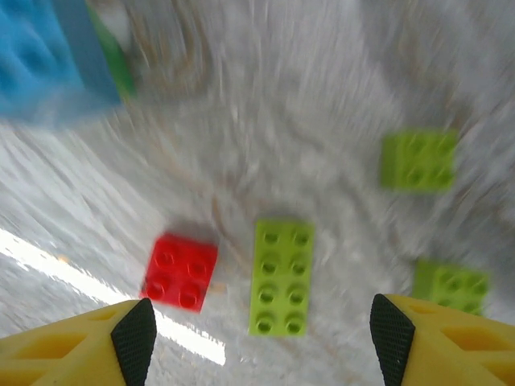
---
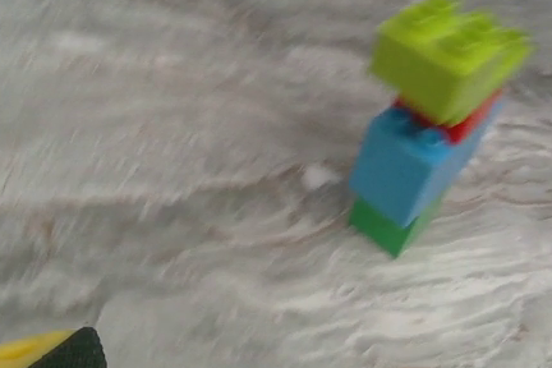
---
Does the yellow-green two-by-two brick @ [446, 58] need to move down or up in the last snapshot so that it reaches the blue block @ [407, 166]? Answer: Down
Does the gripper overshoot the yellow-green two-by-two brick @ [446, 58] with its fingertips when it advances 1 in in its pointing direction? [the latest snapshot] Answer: No
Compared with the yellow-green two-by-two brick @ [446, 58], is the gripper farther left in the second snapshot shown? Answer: Yes
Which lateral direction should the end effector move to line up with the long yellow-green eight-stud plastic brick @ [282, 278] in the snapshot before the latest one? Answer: Right
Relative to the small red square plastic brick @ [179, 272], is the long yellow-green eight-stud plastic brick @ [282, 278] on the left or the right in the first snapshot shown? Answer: Right
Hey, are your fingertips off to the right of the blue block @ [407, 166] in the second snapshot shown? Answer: No
